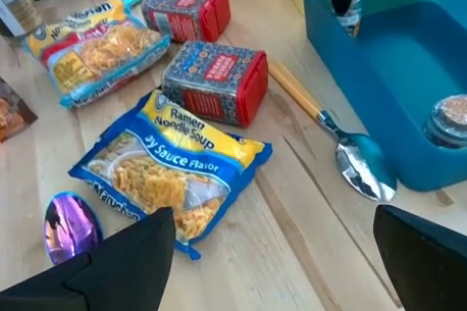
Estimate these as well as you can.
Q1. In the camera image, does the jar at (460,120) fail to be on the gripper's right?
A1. No.

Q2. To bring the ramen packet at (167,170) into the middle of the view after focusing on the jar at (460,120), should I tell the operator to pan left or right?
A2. Left.

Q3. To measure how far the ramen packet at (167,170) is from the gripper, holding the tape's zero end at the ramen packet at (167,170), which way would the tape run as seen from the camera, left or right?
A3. Right.

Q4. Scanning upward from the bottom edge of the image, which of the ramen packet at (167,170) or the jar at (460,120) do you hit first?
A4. The ramen packet.

